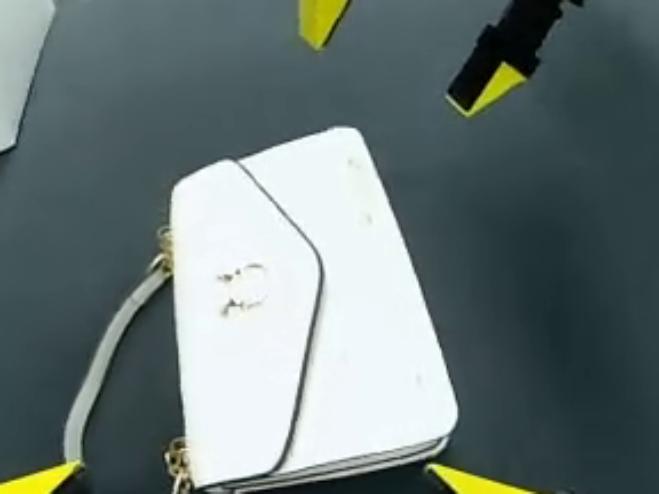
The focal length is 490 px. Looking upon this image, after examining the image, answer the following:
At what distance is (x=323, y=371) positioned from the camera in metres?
0.229

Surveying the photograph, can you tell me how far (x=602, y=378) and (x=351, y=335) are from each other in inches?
6.84

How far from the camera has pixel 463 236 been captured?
1.095ft

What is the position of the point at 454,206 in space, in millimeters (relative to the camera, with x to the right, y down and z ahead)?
(92, -30, 347)

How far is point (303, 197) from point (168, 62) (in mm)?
315

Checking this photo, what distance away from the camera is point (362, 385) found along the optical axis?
0.223m

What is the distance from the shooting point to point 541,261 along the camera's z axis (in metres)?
0.317

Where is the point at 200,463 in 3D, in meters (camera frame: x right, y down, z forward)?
(-0.061, 0.104, 0.211)

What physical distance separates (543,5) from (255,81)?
307 mm

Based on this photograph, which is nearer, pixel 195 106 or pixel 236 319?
pixel 236 319

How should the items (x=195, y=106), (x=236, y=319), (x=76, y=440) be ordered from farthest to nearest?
(x=195, y=106) → (x=76, y=440) → (x=236, y=319)

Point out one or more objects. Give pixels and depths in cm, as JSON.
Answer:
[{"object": "bag", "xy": [312, 314], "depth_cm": 24.4}]

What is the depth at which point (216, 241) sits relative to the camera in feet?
0.916

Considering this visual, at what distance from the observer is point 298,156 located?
310 millimetres

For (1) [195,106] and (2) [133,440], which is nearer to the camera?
(2) [133,440]

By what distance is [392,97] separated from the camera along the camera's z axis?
0.419 meters

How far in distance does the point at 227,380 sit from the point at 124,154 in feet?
0.919

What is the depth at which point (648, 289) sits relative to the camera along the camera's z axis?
29.8 centimetres
